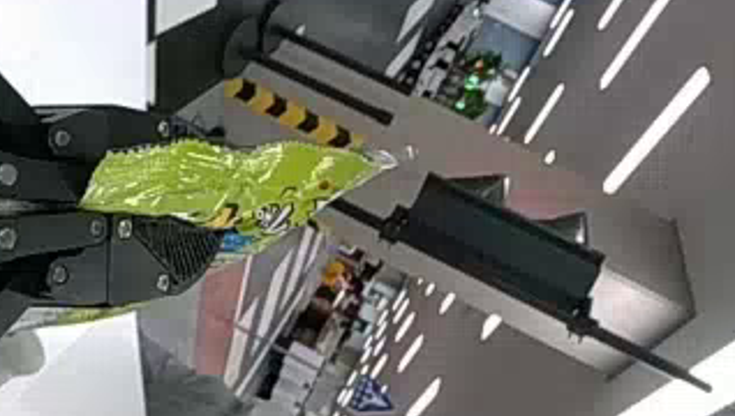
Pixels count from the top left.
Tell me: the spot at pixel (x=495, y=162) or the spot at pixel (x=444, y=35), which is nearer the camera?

the spot at pixel (x=495, y=162)

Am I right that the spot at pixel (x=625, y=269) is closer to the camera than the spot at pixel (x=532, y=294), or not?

no

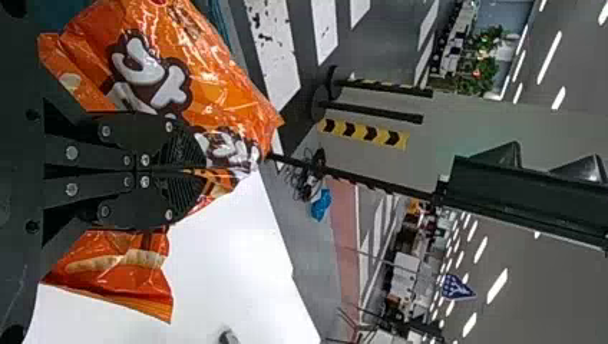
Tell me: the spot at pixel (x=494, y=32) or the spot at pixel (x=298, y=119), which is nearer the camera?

the spot at pixel (x=298, y=119)

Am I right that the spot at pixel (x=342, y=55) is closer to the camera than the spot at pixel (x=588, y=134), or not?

no

